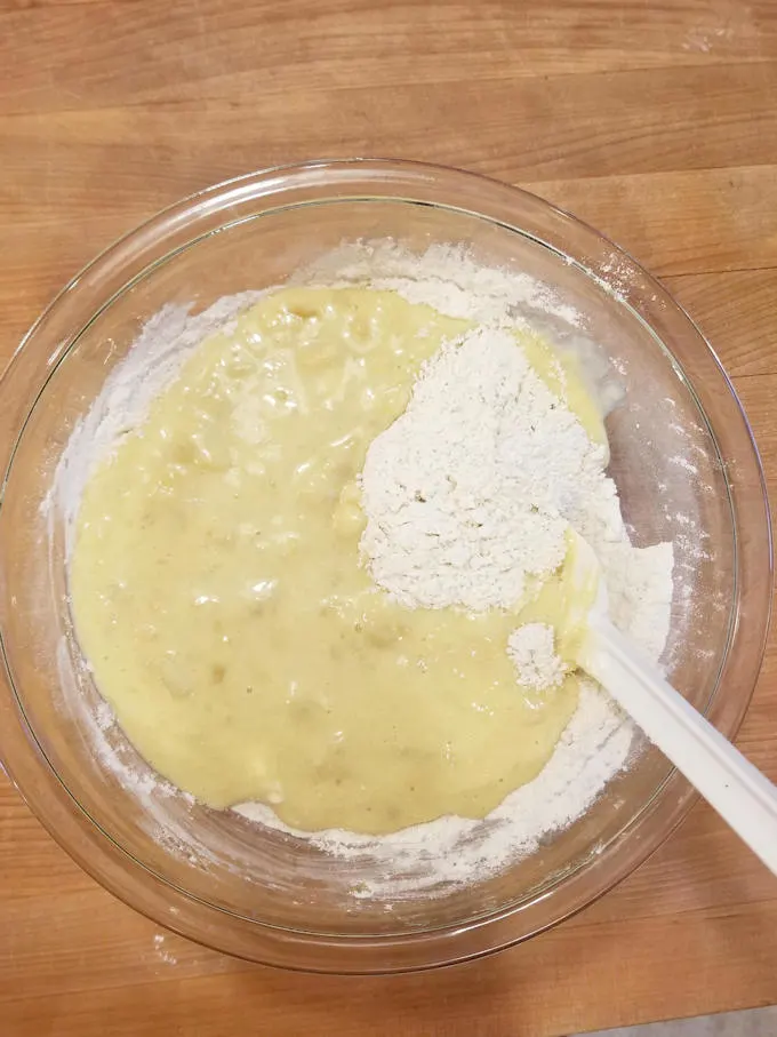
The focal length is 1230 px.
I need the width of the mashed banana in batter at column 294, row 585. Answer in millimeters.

196 mm

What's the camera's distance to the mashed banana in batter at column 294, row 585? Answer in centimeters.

42.7 cm

